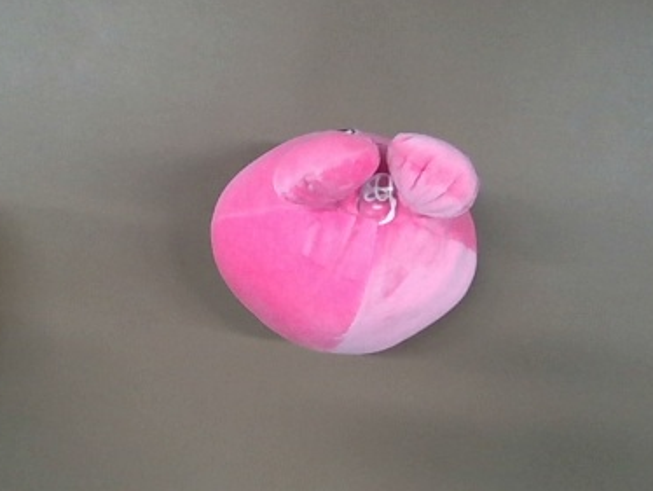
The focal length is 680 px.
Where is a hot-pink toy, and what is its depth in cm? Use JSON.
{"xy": [344, 242], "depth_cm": 40.1}
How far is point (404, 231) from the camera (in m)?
0.398
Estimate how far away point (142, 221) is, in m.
0.557
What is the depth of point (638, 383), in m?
0.552
